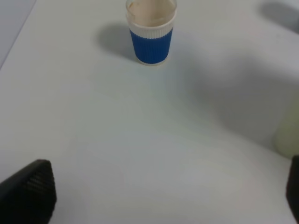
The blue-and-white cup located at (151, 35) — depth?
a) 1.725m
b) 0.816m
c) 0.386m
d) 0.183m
c
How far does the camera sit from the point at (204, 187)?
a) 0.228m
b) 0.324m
b
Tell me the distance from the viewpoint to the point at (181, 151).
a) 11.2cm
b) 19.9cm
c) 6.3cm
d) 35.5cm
d
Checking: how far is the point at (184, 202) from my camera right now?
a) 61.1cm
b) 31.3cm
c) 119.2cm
b
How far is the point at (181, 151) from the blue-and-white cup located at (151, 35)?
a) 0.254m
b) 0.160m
b
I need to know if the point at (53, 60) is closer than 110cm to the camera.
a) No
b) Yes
b
